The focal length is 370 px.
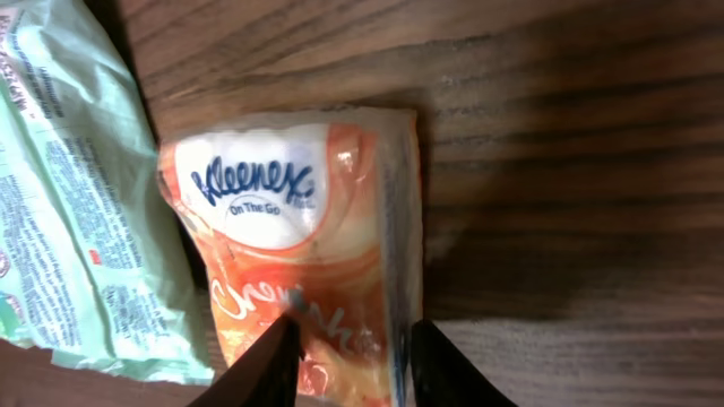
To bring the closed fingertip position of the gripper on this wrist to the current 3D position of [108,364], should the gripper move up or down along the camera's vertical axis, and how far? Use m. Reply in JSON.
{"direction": "down", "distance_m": 0.023}

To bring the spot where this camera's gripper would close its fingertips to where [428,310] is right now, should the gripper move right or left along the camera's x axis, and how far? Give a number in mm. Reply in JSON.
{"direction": "right", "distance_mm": 19}

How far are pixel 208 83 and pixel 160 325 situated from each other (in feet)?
0.25

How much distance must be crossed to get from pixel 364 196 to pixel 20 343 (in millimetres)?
174

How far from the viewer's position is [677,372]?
8.3 cm

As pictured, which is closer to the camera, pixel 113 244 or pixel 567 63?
pixel 567 63

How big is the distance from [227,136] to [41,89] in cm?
6.0

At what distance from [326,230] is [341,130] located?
0.02 metres

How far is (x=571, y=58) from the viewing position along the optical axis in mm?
68

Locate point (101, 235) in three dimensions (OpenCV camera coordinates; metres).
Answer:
(-0.076, 0.010, 0.108)

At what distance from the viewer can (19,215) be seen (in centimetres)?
11.4

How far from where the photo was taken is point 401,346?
3.27 inches

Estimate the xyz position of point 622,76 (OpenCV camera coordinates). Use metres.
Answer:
(0.048, -0.023, 0.066)

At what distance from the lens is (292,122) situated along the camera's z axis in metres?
0.08

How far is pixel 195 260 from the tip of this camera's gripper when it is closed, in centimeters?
6.6

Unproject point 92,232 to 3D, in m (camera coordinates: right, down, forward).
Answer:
(-0.079, 0.009, 0.108)

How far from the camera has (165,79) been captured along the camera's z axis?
0.345ft

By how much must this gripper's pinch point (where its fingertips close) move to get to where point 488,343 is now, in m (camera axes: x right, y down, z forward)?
(0.035, 0.003, 0.004)

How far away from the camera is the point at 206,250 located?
0.285 ft

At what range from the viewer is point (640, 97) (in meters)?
0.07

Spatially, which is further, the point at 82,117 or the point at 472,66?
the point at 82,117

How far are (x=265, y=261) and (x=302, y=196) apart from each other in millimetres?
19

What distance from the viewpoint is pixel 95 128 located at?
0.10m

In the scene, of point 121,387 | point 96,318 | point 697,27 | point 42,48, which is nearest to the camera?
point 697,27

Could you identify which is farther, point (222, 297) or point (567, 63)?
point (222, 297)

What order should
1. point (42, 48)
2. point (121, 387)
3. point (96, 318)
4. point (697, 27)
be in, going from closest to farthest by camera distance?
point (697, 27)
point (42, 48)
point (96, 318)
point (121, 387)
